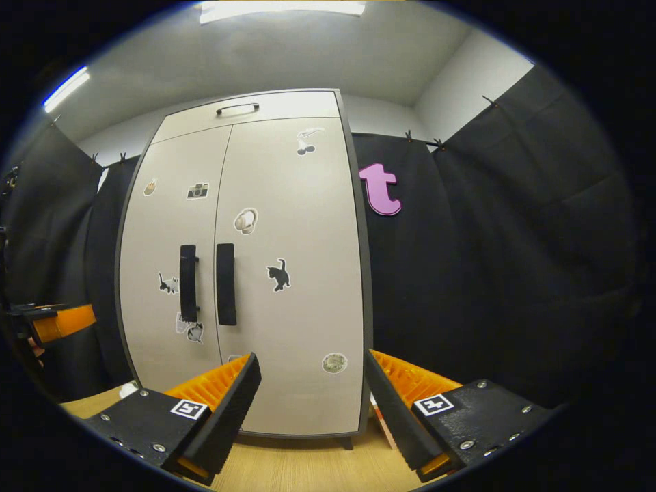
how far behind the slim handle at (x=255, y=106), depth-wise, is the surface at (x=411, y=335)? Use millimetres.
372 millimetres.
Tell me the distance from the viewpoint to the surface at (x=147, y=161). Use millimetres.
367 millimetres.
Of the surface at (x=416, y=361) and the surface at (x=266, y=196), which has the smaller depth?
The surface at (x=266, y=196).
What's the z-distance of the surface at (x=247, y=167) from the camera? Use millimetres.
382 millimetres.
